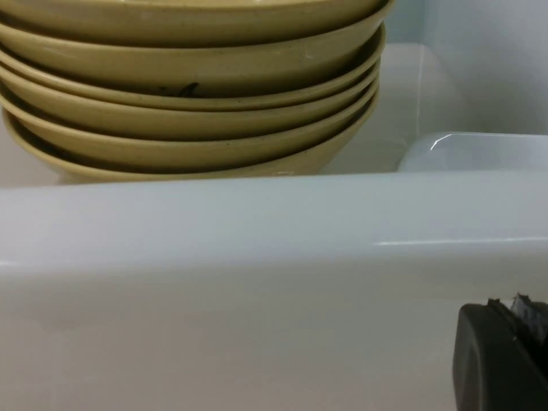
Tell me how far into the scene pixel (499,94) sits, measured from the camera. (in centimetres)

40.6 centimetres

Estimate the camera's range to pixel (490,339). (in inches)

3.7 inches

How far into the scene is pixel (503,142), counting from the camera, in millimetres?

277 millimetres

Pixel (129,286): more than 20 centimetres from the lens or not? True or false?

false

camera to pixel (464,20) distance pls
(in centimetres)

47.6 centimetres

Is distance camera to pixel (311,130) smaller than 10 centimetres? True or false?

false

